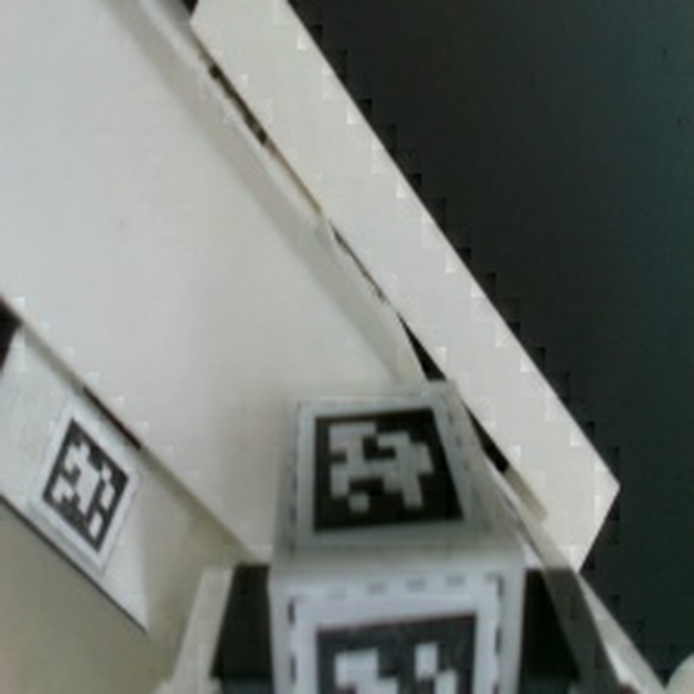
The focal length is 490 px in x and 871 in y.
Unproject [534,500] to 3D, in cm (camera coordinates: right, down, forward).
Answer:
(6.3, 3.1, 17.0)

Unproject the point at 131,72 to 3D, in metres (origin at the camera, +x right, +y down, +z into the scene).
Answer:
(-0.035, -0.024, 0.079)

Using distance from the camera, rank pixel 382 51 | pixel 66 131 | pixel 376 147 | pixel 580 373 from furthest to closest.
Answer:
1. pixel 580 373
2. pixel 382 51
3. pixel 376 147
4. pixel 66 131

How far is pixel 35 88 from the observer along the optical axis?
0.254ft

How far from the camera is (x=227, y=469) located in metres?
0.09

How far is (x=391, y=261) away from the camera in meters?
0.15

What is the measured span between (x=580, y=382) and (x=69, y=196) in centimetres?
18.2

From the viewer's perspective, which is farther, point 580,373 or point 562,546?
point 580,373

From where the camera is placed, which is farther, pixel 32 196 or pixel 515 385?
pixel 515 385

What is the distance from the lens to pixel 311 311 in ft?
0.29

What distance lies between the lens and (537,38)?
0.570 ft

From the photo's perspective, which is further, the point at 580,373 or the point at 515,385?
the point at 580,373

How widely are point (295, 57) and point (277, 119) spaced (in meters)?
0.01

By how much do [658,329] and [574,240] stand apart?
43 millimetres

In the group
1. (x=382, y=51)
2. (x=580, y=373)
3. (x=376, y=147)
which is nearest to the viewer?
(x=376, y=147)

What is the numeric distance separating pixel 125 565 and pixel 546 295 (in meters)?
0.16

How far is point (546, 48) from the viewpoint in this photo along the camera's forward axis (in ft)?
0.57

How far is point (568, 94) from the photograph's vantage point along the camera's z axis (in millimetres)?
178

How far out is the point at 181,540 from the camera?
167 mm

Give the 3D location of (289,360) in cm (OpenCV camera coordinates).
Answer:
(-1.1, 0.2, 8.9)

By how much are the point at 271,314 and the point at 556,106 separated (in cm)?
13.5

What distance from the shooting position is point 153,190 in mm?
82

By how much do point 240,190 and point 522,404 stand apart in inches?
4.46
